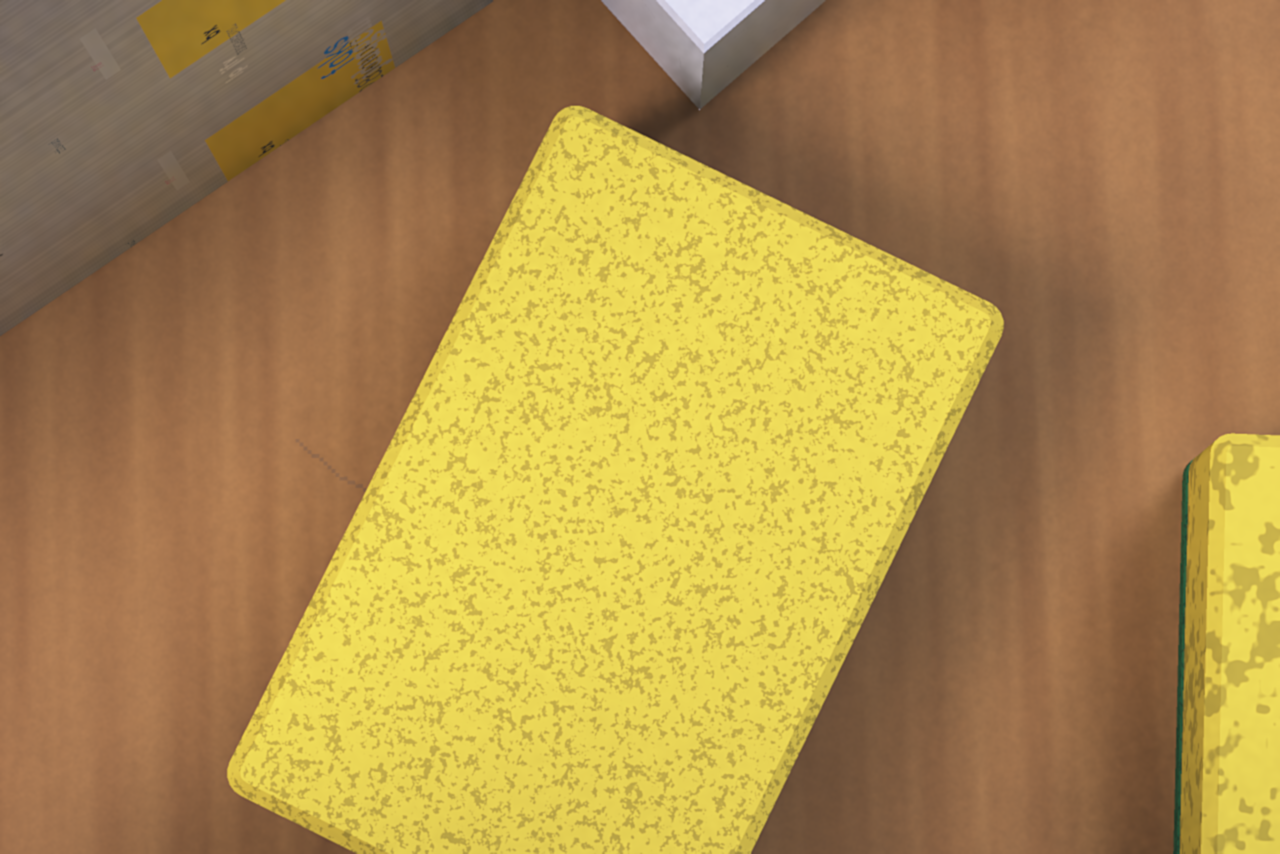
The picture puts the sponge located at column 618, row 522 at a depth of 529 millimetres.
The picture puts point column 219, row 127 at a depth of 543 millimetres.
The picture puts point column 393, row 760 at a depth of 525 millimetres.
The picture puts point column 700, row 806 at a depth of 524 millimetres.
